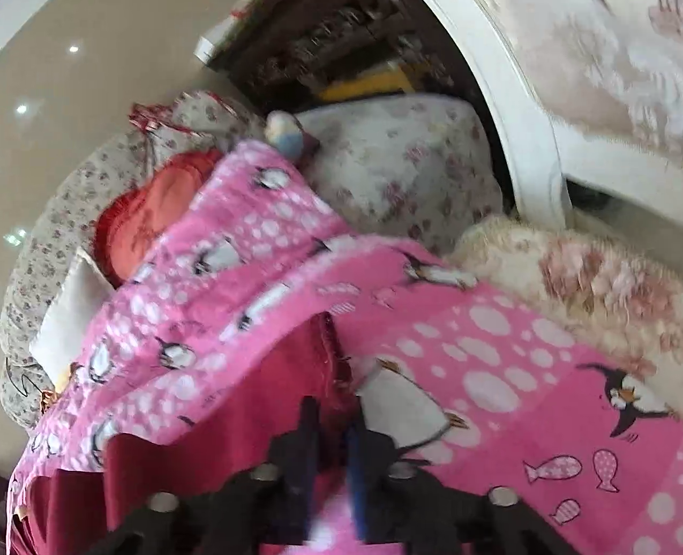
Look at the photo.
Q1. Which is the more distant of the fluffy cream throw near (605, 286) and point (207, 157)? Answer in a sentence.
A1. I'd go with point (207, 157).

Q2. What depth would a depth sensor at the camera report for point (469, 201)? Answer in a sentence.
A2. It's roughly 401 millimeters from the lens.

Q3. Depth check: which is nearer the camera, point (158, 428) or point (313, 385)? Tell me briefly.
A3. Point (313, 385), by the look of it.

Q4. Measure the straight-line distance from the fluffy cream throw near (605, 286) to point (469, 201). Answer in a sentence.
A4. My estimate is 262 millimeters.

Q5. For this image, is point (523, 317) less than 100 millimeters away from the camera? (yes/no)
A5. No.

